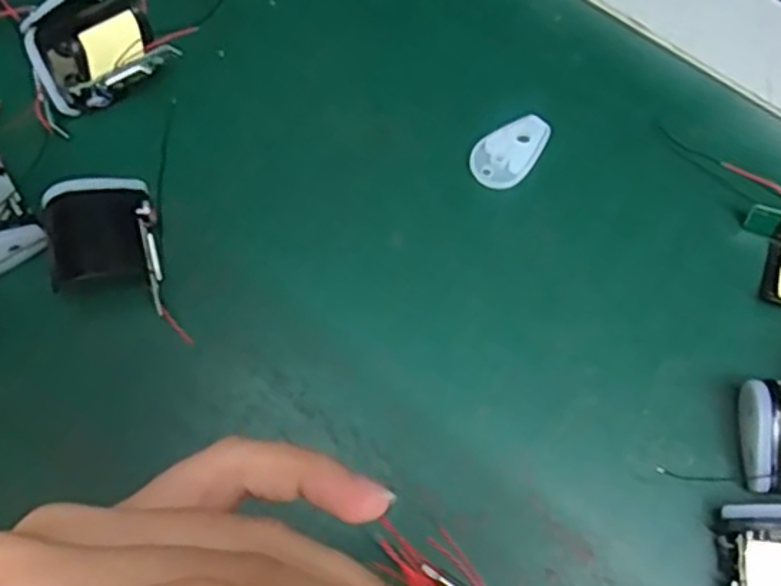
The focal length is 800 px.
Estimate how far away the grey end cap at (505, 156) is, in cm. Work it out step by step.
Endpoints: (542, 118), (478, 182)
Physical size ≈ 3.5 cm
Apparent size = √((542 − 478)² + (182 − 118)²) = 91 px
Depth = focal length × physical size ÷ apparent size = 800 × 3.5 ÷ 91 = 30.8 cm
